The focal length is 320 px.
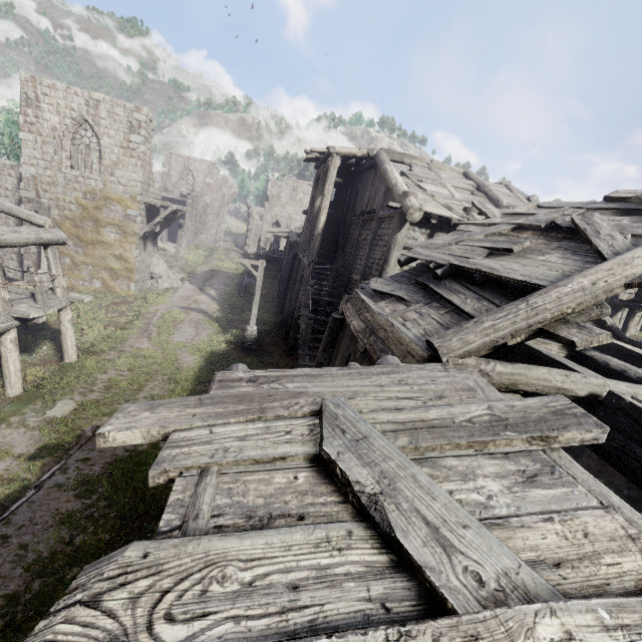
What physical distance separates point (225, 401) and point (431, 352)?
260 centimetres

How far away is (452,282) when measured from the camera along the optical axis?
604 cm

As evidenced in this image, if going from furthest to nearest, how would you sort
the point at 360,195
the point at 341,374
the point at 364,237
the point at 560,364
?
the point at 360,195, the point at 364,237, the point at 560,364, the point at 341,374

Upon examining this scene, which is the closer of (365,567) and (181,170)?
(365,567)

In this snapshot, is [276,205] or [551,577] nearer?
[551,577]

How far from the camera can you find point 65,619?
4.07ft

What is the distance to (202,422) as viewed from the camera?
2592 mm

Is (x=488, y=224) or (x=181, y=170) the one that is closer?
(x=488, y=224)

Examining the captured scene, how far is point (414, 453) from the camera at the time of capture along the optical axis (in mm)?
2305

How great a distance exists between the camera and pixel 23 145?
701 inches

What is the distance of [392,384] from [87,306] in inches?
756

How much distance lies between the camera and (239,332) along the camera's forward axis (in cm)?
1927

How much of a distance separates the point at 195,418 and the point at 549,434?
2758mm

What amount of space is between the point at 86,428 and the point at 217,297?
16201mm

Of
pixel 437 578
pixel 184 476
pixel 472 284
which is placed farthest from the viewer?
pixel 472 284

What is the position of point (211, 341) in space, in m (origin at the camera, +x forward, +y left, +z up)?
(17.11, 5.85, -1.10)

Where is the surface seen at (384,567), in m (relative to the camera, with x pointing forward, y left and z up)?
(1.53, -0.30, -1.17)

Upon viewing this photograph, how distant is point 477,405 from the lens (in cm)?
278

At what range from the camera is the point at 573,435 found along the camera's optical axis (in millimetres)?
2432

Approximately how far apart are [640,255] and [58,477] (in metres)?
11.6

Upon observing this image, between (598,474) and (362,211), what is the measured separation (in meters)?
12.4

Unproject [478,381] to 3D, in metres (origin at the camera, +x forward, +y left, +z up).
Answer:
(3.49, -1.72, -0.66)

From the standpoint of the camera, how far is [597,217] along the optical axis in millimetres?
5609
